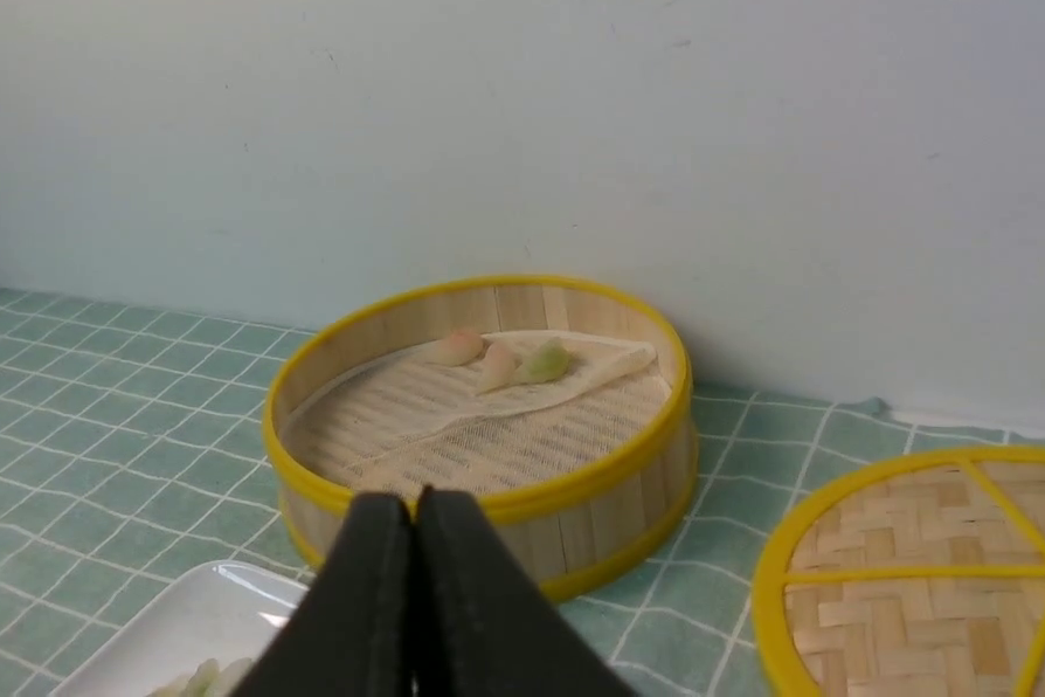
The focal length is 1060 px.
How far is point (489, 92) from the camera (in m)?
0.70
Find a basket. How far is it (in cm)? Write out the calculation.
Pixel: (476, 447)
Endpoints: (268, 398), (694, 457)
Size in pixels = sqrt((694 - 268)^2 + (457 - 398)^2) = 430 px
Actual size ≈ 26.2 cm
Distance from the camera = focal length * actual size / size in pixels = 1060 * 26.2 / 430 = 64.6 cm
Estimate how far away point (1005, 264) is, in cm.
57.9
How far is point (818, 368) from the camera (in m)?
0.67
